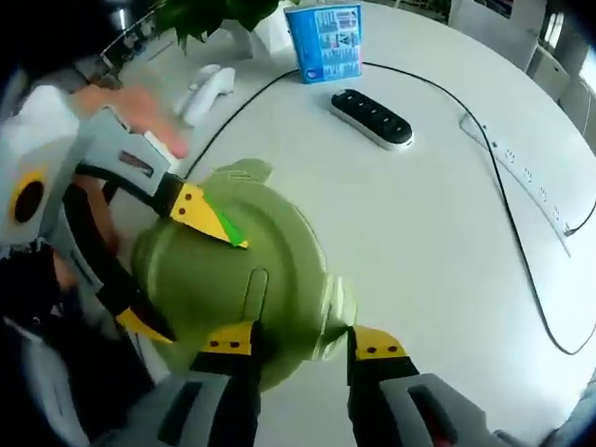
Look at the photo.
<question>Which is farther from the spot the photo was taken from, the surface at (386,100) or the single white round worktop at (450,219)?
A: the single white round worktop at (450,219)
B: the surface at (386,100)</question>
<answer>B</answer>
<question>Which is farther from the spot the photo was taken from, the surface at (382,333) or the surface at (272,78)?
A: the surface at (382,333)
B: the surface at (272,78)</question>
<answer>B</answer>
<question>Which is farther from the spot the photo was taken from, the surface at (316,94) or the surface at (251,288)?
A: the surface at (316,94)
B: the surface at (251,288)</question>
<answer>A</answer>
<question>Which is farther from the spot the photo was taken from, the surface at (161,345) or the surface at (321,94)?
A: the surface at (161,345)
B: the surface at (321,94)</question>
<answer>B</answer>
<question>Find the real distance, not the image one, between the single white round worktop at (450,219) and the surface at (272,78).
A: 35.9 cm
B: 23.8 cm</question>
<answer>A</answer>
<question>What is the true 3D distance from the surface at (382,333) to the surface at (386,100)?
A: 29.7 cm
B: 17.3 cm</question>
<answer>A</answer>
